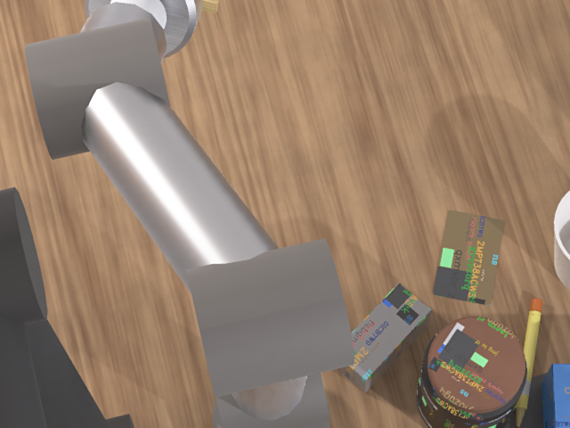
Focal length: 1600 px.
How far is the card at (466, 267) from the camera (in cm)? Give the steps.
Real size ≈ 8.4 cm
Edge pixels: (461, 299), (476, 215)
Apparent size = √((476 - 461)² + (299 - 215)²) = 85 px
Depth = focal length × real size / apparent size = 1600 × 8.4 / 85 = 158.1 cm
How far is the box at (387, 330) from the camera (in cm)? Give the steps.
Real size ≈ 9.6 cm
Edge pixels: (345, 376), (417, 298)
Apparent size = √((417 - 345)² + (376 - 298)²) = 106 px
Depth = focal length × real size / apparent size = 1600 × 9.6 / 106 = 144.9 cm
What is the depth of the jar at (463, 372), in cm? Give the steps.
Real size ≈ 8.9 cm
Edge pixels: (420, 372), (526, 372)
Apparent size = 526 - 420 = 106 px
Depth = focal length × real size / apparent size = 1600 × 8.9 / 106 = 134.3 cm
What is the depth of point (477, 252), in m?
1.493
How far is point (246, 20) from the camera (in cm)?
158.6
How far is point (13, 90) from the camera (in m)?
1.563
